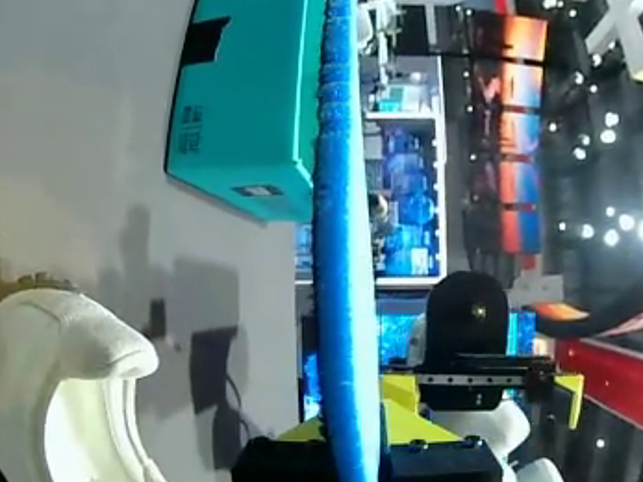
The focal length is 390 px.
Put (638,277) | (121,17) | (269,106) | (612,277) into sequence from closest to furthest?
(121,17) < (269,106) < (638,277) < (612,277)

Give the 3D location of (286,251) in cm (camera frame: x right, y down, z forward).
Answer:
(-8.0, 2.2, 88.4)

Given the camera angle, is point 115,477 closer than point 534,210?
Yes

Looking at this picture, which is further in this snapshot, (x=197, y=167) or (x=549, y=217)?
(x=549, y=217)

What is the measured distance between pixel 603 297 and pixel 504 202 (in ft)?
6.834

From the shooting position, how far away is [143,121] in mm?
336

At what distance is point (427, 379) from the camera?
0.871ft

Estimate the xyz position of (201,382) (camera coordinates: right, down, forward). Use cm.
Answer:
(-15.3, 17.0, 44.6)

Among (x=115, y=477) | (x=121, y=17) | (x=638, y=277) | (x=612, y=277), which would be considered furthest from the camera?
(x=612, y=277)

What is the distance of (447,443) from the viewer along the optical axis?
72 mm

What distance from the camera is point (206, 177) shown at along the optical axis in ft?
1.332

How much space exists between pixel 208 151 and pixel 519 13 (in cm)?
693.4

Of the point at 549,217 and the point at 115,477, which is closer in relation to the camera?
the point at 115,477

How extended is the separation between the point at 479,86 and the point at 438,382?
6298 mm

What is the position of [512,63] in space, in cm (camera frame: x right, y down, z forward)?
(294.5, -292.1, 532.3)

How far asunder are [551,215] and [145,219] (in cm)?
614.3

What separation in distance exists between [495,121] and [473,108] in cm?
40.6

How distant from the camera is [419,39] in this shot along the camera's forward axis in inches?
220.29

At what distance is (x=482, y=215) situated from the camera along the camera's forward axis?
5.592 m

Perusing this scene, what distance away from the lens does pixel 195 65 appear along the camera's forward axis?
388mm

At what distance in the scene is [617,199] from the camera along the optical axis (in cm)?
411.7

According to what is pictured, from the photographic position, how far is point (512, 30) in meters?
5.250

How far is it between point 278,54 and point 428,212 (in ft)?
18.318
